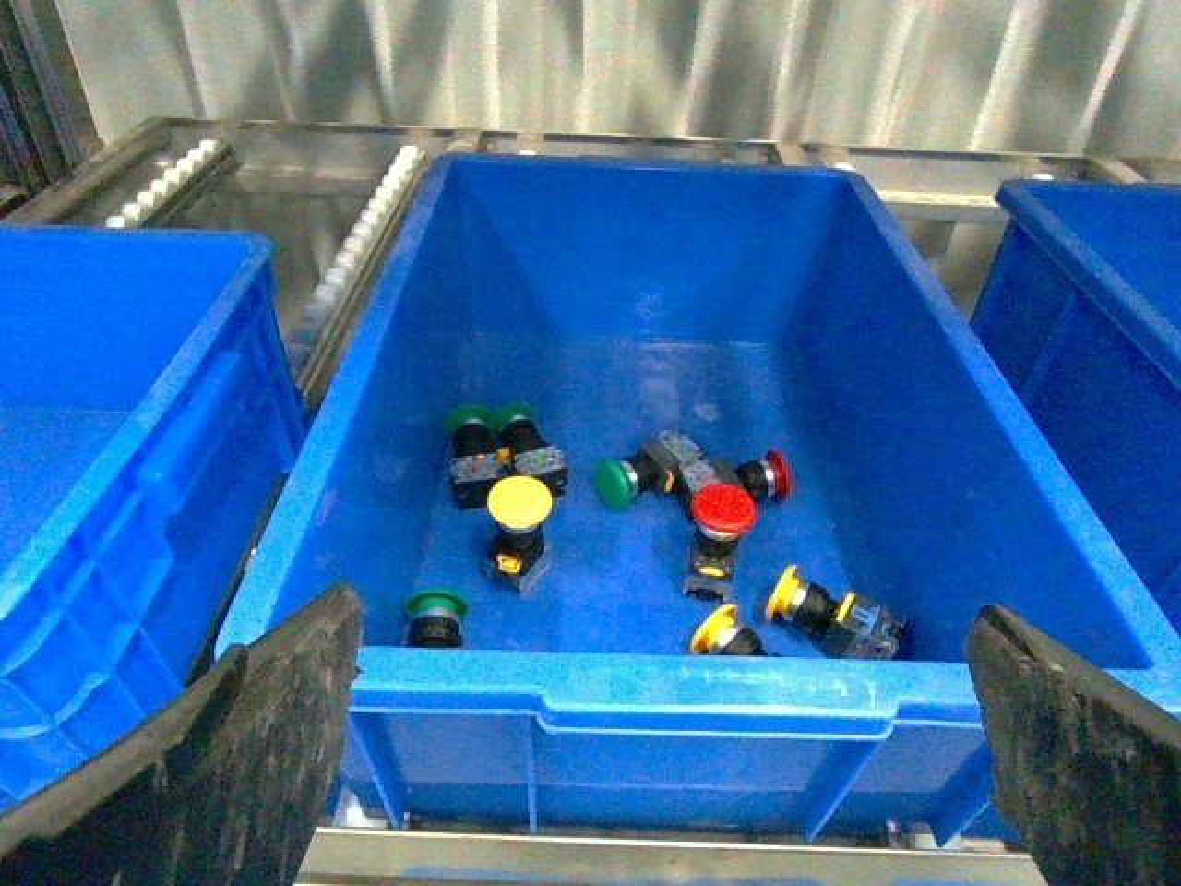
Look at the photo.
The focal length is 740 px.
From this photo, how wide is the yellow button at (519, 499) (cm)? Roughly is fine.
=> roughly 4 centimetres
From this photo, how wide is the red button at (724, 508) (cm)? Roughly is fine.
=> roughly 4 centimetres
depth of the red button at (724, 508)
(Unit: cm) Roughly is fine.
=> roughly 44 centimetres
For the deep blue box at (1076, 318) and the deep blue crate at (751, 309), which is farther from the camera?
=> the deep blue crate
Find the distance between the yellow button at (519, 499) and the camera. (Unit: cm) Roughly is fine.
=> roughly 45 centimetres
